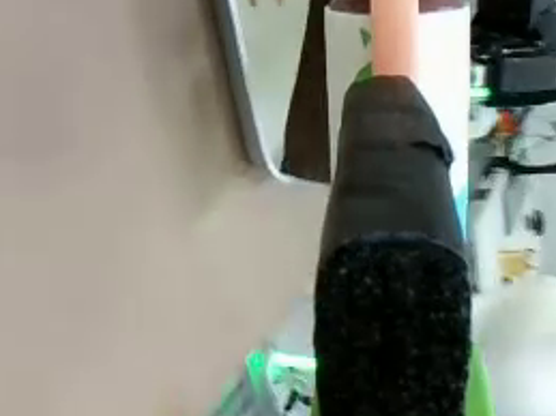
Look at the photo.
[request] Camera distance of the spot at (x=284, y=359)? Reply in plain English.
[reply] I'd estimate 38.7 in.
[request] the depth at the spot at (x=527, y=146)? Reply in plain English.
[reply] Estimated at 104.7 in.
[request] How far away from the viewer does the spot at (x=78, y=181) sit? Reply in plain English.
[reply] I'd estimate 19.5 in.
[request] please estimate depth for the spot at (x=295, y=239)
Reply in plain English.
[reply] Its depth is about 31.1 in.
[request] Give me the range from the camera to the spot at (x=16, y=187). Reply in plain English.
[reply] Around 17.6 in.
